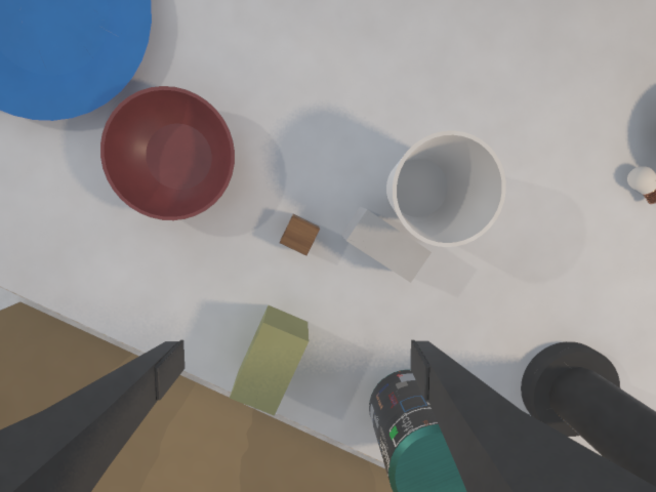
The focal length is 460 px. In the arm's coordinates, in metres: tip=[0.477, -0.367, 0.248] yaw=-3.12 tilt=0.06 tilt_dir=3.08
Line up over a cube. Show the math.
Cube: pixel (299, 235)
Spot straight below the gripper: (299, 246)
Error right in the picture ~ 0.000 m
Error up in the picture ~ 0.010 m
Picture right, in the arm's axes = (cos(yaw), sin(yaw)) = (cos(-3.12), sin(-3.12)) = (-1.000, -0.022)
Picture up, in the arm's axes = (-sin(yaw), cos(yaw)) = (0.022, -1.000)
Move = error right * picture right + error up * picture up = 0.000 * (-1.000, -0.022) + 0.010 * (0.022, -1.000) = (0.000, -0.010) m
New position = tip + move = (0.477, -0.367) + (0.000, -0.010) = (0.477, -0.377) m
Distance to move = sqrt(0.000**2 + (-0.010)**2) = 0.010 m
Already lined up (within 0.02 m)? 0.010 < 0.02, so yes
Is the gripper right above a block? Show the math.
Block: pixel (385, 244)
Spot straight below the gripper: (299, 246)
Error right in the picture ~ 0.071 m
Error up in the picture ~ 0.004 m
Picture right, in the arm's axes = (cos(yaw), sin(yaw)) = (cos(-3.12), sin(-3.12)) = (-1.000, -0.022)
Picture up, in the arm's axes = (-sin(yaw), cos(yaw)) = (0.022, -1.000)
Move = error right * picture right + error up * picture up = 0.071 * (-1.000, -0.022) + 0.004 * (0.022, -1.000) = (-0.071, -0.006) m
New position = tip + move = (0.477, -0.367) + (-0.071, -0.006) = (0.406, -0.373) m
Distance to move = sqrt((-0.071)**2 + (-0.006)**2) = 0.071 m
Lined up (within 0.02 m)? 0.071 >= 0.02, so no
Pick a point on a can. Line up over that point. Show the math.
Can: pixel (411, 438)
Spot straight below the gripper: (299, 246)
Error right in the picture ~ 0.080 m
Error up in the picture ~ -0.132 m
Picture right, in the arm's axes = (cos(yaw), sin(yaw)) = (cos(-3.12), sin(-3.12)) = (-1.000, -0.022)
Picture up, in the arm's axes = (-sin(yaw), cos(yaw)) = (0.022, -1.000)
Move = error right * picture right + error up * picture up = 0.080 * (-1.000, -0.022) + (-0.132) * (0.022, -1.000) = (-0.083, 0.130) m
New position = tip + move = (0.477, -0.367) + (-0.083, 0.130) = (0.394, -0.237) m
Distance to move = sqrt((-0.083)**2 + 0.130**2) = 0.154 m
Already lined up (within 0.02 m)? 0.154 >= 0.02, so no
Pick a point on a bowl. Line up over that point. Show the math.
Bowl: pixel (167, 153)
Spot straight below the gripper: (299, 246)
Error right in the picture ~ -0.114 m
Error up in the picture ~ 0.081 m
Picture right, in the arm's axes = (cos(yaw), sin(yaw)) = (cos(-3.12), sin(-3.12)) = (-1.000, -0.022)
Picture up, in the arm's axes = (-sin(yaw), cos(yaw)) = (0.022, -1.000)
Move = error right * picture right + error up * picture up = -0.114 * (-1.000, -0.022) + 0.081 * (0.022, -1.000) = (0.116, -0.078) m
New position = tip + move = (0.477, -0.367) + (0.116, -0.078) = (0.593, -0.445) m
Distance to move = sqrt(0.116**2 + (-0.078)**2) = 0.140 m
Already lined up (within 0.02 m)? 0.140 >= 0.02, so no
